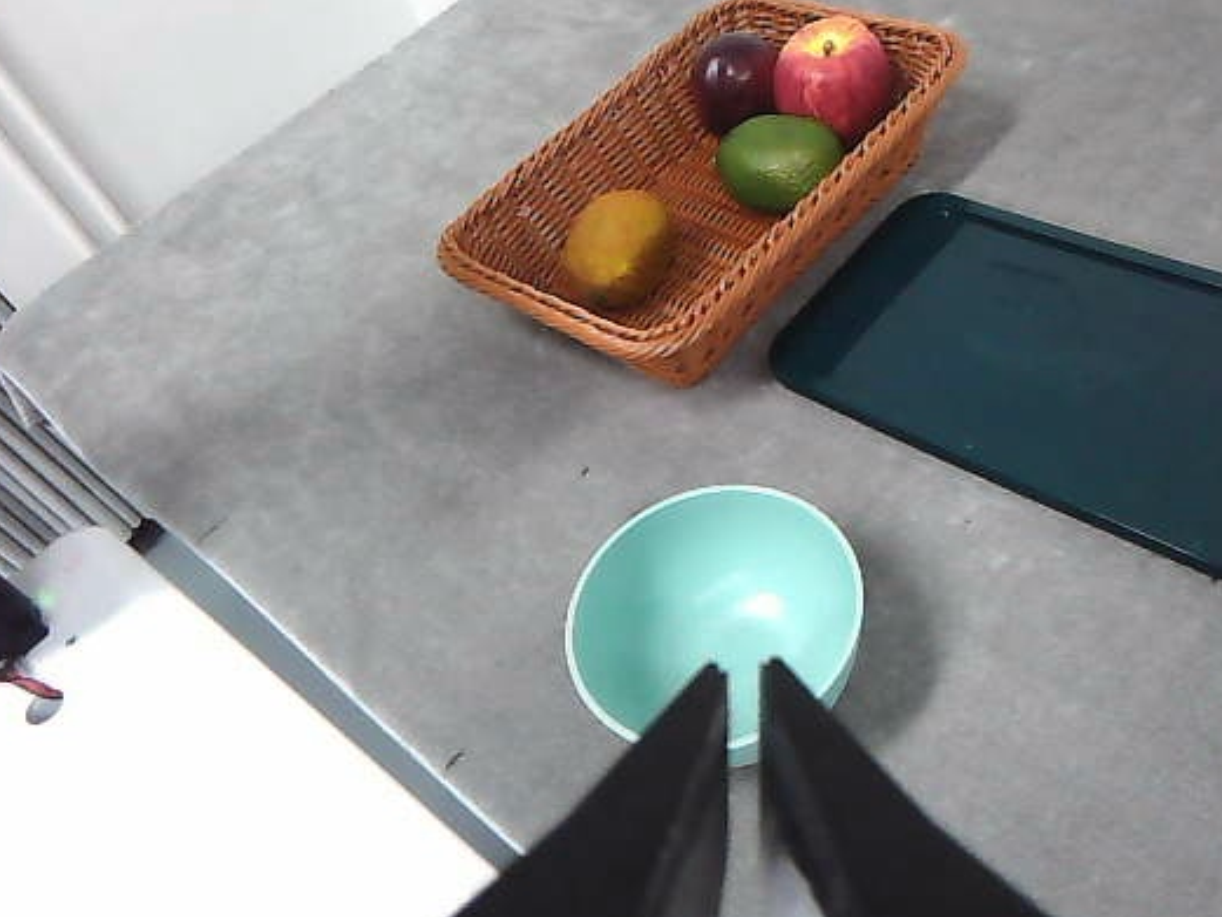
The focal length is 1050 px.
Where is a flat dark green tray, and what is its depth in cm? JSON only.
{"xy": [1094, 376], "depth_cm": 51.1}
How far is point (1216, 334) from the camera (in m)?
0.511
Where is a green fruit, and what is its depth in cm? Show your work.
Location: (779, 160)
Opposite edges: (732, 196), (815, 119)
Span in the image = √((815 − 732)² + (196 − 119)²) = 113 px
Physical span ≈ 6.3 cm
Depth = focal length × physical span ÷ span in the image = 1050 × 6.3 ÷ 113 = 58.5 cm
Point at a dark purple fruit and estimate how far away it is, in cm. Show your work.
Location: (730, 76)
Opposite edges: (695, 83), (770, 83)
Span in the image = 770 − 695 = 75 px
Physical span ≈ 4.7 cm
Depth = focal length × physical span ÷ span in the image = 1050 × 4.7 ÷ 75 = 65.8 cm
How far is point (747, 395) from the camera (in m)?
0.557
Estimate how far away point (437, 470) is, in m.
0.570
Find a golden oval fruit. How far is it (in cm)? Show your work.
Location: (620, 245)
Opposite edges: (618, 193), (618, 306)
Span in the image = 306 − 193 = 113 px
Physical span ≈ 6.3 cm
Depth = focal length × physical span ÷ span in the image = 1050 × 6.3 ÷ 113 = 58.5 cm
